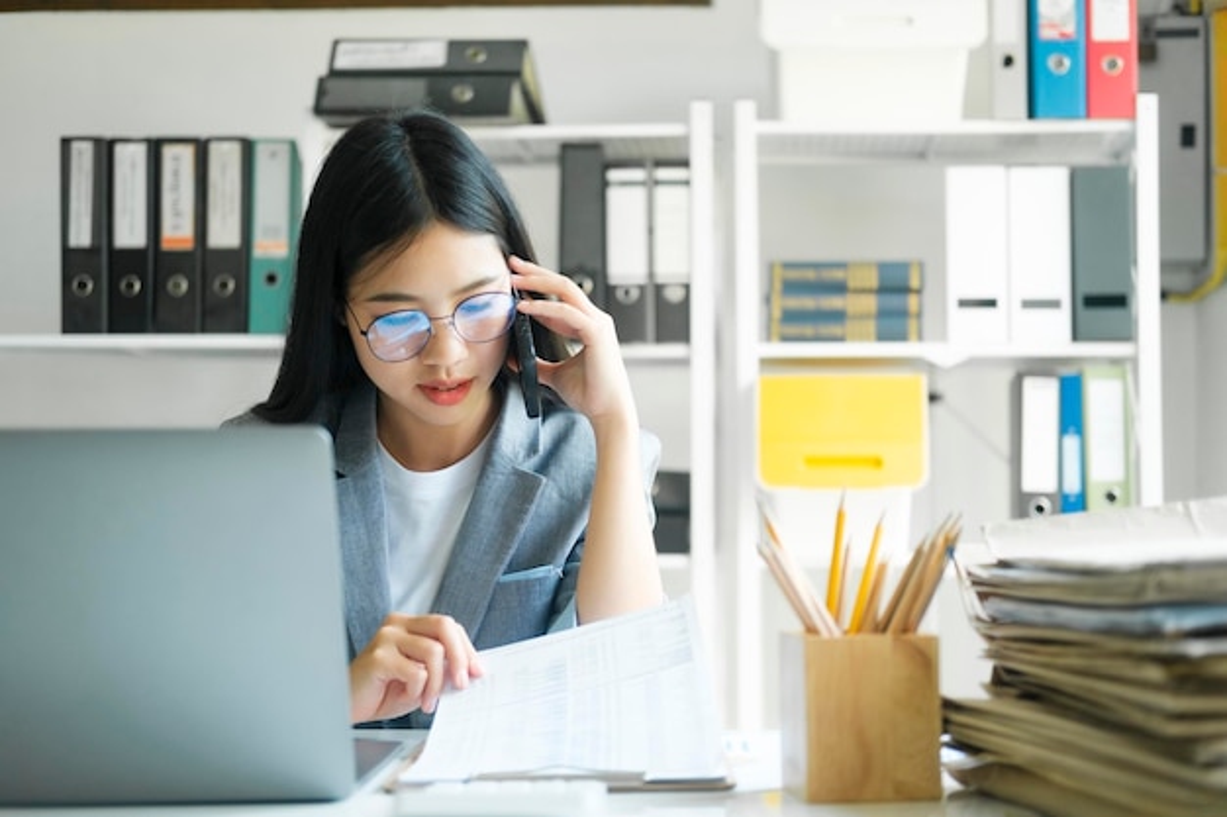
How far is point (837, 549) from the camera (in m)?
0.86
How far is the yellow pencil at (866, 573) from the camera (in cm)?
84.2
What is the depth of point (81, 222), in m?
2.55
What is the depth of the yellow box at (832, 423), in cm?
238.3
